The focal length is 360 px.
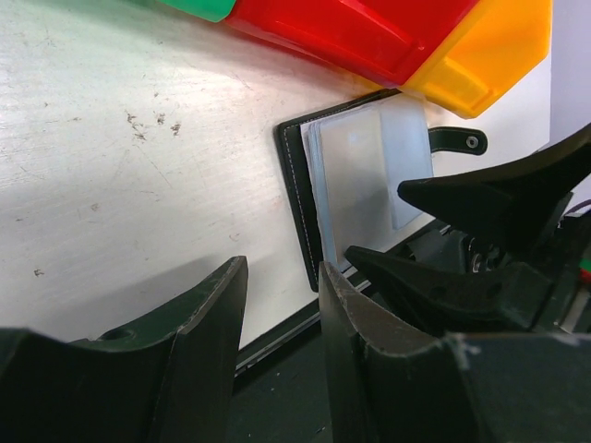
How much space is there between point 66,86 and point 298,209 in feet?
0.394

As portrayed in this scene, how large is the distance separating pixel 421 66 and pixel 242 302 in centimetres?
16.7

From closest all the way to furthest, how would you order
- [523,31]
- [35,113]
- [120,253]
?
[35,113] → [120,253] → [523,31]

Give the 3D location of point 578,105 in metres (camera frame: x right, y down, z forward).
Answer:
(0.465, -0.196, 0.585)

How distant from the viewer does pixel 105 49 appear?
133 millimetres

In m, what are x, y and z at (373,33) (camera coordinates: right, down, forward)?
(0.038, -0.092, 0.173)

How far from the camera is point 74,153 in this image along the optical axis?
129 millimetres

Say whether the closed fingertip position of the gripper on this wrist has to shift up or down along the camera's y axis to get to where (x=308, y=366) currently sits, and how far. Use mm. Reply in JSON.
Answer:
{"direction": "down", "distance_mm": 72}

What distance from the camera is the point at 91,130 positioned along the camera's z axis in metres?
0.132

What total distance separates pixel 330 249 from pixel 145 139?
122 mm

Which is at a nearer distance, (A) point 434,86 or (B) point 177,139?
(B) point 177,139

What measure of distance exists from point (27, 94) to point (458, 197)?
0.692 feet

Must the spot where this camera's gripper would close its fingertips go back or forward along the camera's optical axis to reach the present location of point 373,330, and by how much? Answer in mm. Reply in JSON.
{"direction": "back", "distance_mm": 72}

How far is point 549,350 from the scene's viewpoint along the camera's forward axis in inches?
1.26

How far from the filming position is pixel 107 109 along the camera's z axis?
0.443ft

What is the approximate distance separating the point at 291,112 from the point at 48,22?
0.371ft

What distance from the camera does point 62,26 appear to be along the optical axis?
0.403 ft

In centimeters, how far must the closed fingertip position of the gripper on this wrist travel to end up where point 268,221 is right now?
5.0

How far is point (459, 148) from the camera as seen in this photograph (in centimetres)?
29.4

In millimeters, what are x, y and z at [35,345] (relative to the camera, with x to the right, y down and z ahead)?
(-25, 12, 35)

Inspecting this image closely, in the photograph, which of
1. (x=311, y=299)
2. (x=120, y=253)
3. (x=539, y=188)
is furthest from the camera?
(x=311, y=299)

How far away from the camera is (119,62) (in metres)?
0.136

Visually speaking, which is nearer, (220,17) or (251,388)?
(220,17)

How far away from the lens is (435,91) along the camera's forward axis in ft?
0.779

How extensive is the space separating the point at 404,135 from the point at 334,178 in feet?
0.274

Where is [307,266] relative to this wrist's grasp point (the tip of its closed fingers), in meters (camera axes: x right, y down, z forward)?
(0.014, 0.007, 0.067)

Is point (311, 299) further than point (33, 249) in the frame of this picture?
Yes
